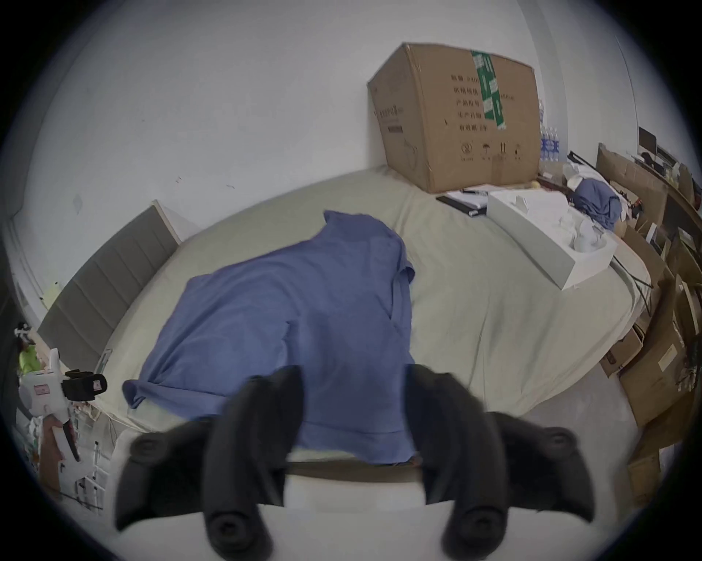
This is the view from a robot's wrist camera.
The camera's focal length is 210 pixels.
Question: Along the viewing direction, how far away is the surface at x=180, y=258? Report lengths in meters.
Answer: approx. 0.836 meters

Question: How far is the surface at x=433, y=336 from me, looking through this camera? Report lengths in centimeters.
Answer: approx. 25.8 centimeters

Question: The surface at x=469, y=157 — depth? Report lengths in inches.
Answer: approx. 20.7 inches

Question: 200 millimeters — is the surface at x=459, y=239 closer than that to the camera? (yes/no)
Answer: no

